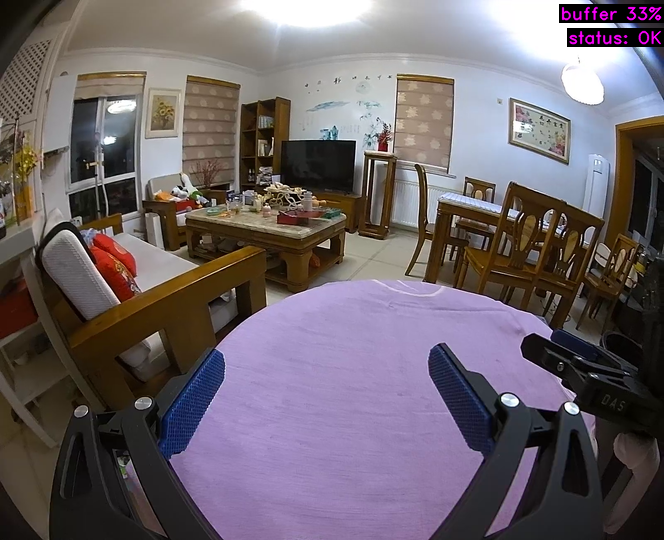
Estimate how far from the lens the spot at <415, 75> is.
Estimated at 8.5 feet.

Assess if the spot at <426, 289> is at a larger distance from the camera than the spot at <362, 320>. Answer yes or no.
Yes

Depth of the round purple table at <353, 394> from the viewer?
Approximately 0.9 feet.

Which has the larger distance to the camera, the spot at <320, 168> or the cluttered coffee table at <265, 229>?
I think the spot at <320, 168>.

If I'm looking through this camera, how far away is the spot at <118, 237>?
Roughly 6.1 feet.

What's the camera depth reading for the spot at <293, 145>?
The depth is 11.4 feet.

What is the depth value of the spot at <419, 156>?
It's 10.1 feet away.

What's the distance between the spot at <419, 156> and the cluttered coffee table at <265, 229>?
Approximately 8.3 feet.

